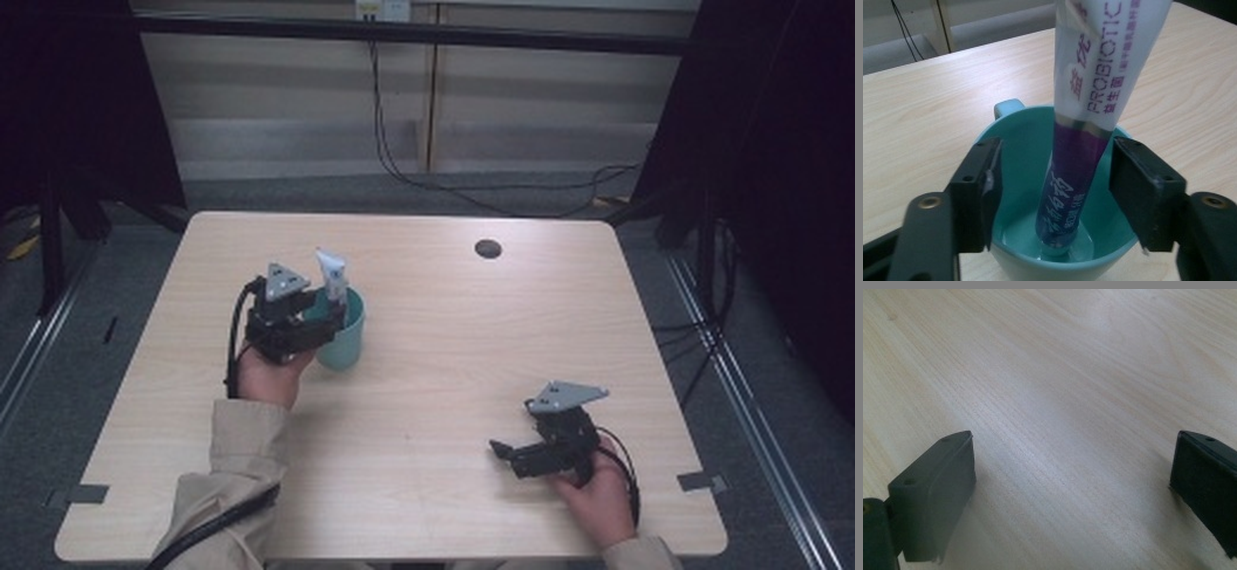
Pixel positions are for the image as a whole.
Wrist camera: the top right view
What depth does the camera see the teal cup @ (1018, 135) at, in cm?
It's about 14.7 cm away.
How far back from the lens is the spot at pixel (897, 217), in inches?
Somewhere near 7.7 in.
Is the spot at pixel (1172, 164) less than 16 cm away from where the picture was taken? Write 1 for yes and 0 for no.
0
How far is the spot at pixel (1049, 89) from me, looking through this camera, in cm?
Approximately 32.2 cm.
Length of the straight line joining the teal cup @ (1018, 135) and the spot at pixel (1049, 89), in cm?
Roughly 18.6 cm in a straight line.
